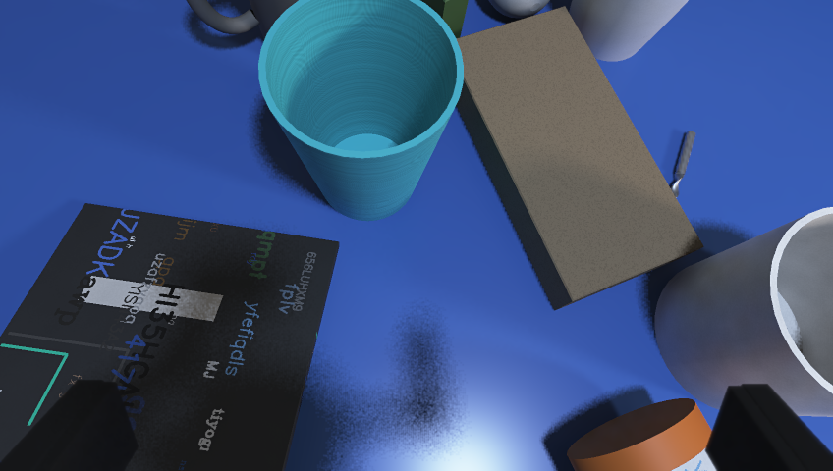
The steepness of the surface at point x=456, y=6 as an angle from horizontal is 90 degrees.
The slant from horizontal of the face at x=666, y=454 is 6 degrees.
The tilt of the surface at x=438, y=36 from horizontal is 83 degrees.
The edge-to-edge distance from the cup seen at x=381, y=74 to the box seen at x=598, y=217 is 3.9 cm.
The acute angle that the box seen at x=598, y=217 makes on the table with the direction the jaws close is 68 degrees.
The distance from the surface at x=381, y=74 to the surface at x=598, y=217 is 14.6 cm.
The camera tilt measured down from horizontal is 72 degrees.
